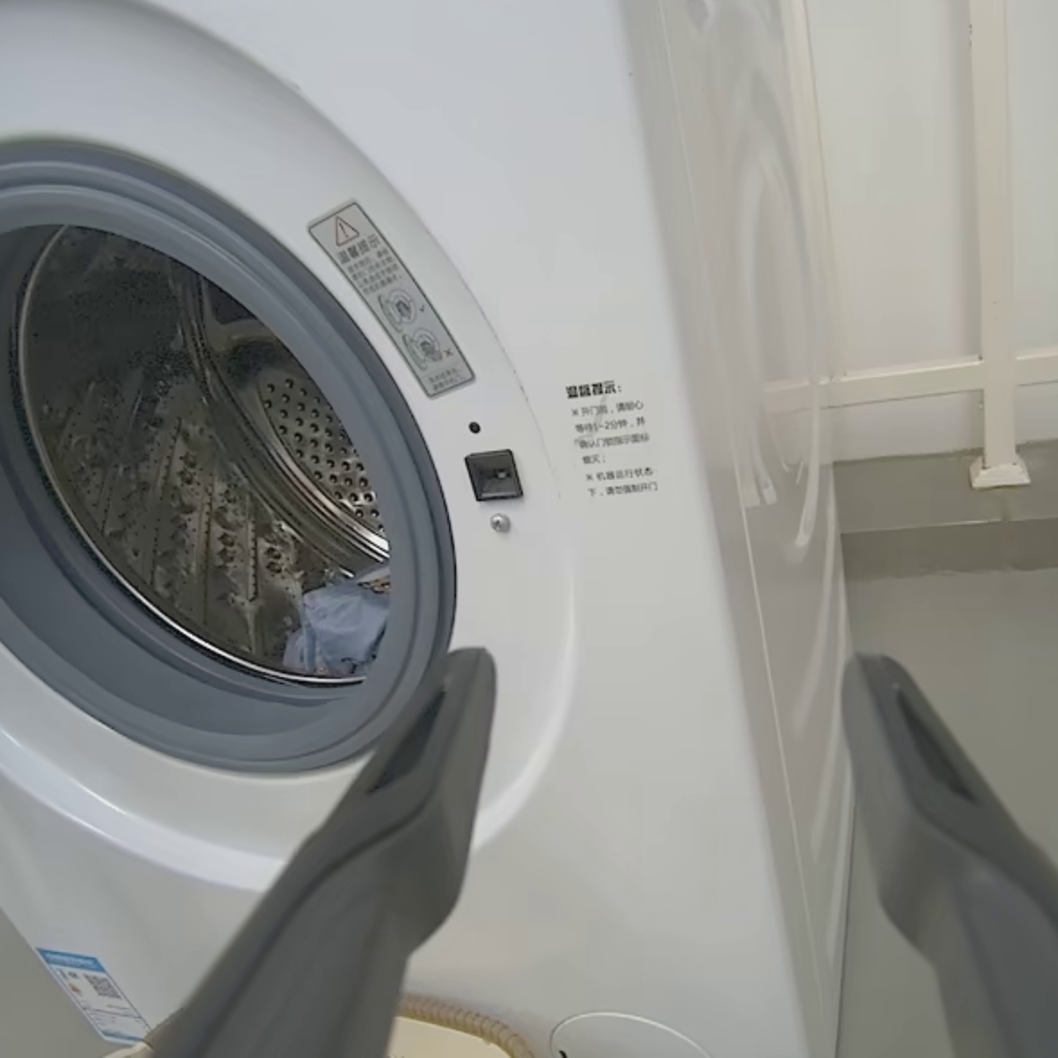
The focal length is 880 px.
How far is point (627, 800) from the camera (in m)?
0.416
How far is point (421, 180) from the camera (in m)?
0.312
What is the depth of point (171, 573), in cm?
62.2
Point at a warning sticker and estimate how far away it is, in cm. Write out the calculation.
Location: (367, 261)
Endpoints: (330, 212), (456, 386)
Span in pixels = √((456 − 330)² + (386 − 212)²) = 215 px
Physical span ≈ 8.2 cm
Distance = focal length × physical span / span in pixels = 880 × 8.2 / 215 = 33.6 cm
